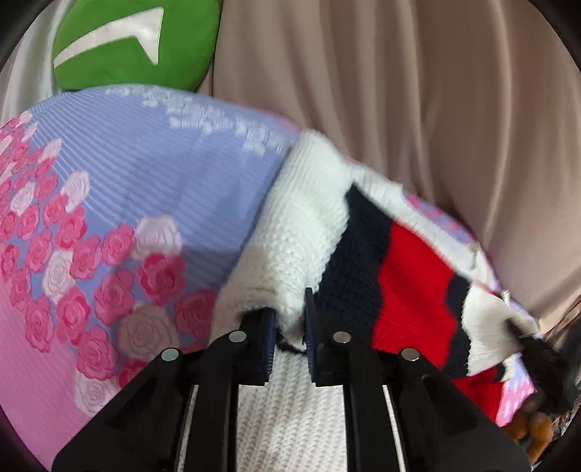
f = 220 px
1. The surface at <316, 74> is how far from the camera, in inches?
9.9 in
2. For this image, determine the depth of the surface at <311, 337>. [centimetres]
7.8 cm
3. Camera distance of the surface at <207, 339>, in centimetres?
12.1 cm
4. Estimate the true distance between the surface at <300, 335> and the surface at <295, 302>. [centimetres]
1.9 cm
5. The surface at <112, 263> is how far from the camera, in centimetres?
11.2 cm
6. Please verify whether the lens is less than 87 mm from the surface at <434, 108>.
no
